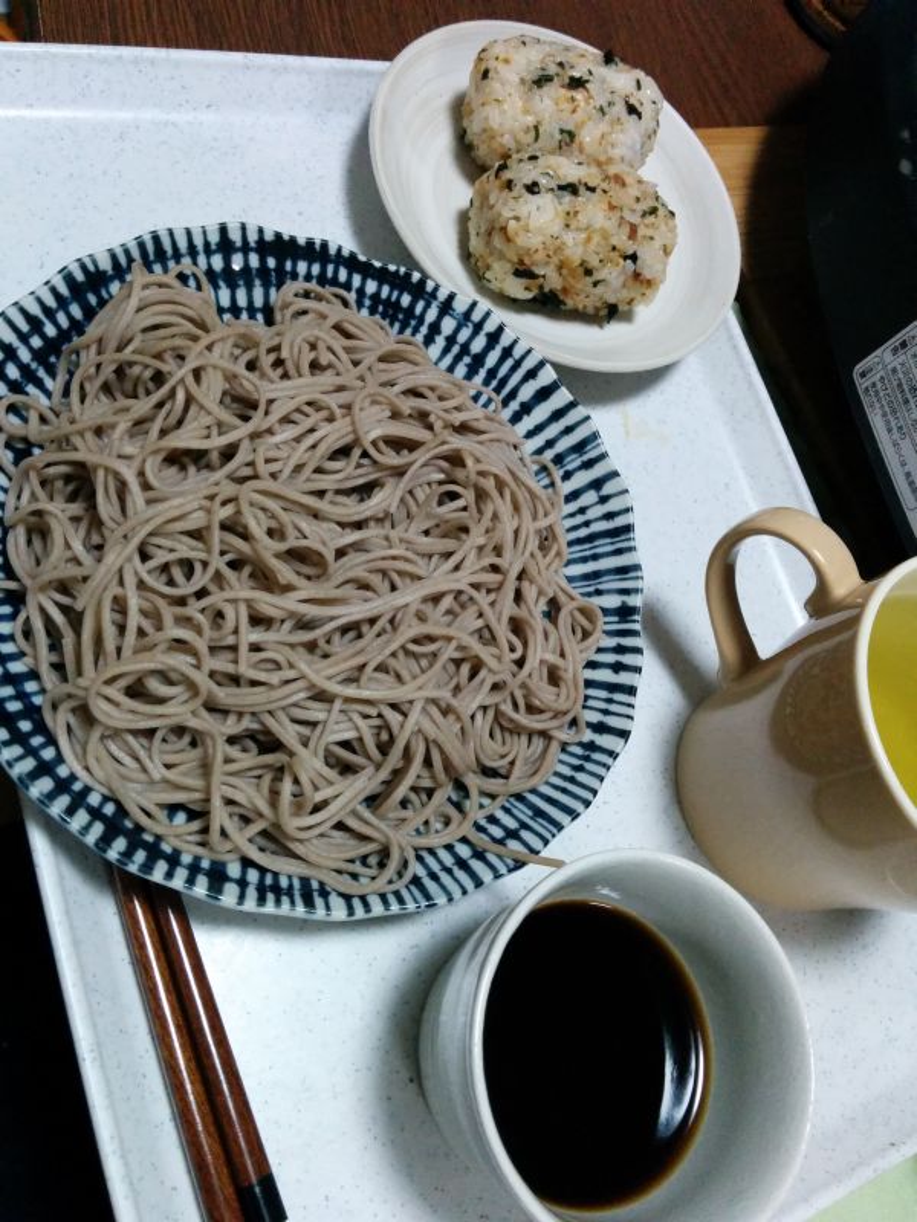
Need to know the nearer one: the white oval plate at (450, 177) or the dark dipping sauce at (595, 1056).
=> The dark dipping sauce
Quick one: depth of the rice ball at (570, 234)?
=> 496 millimeters
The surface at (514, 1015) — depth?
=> 400 millimeters
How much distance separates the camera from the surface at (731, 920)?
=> 382 millimeters
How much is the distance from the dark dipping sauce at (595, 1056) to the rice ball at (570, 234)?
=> 256 millimeters
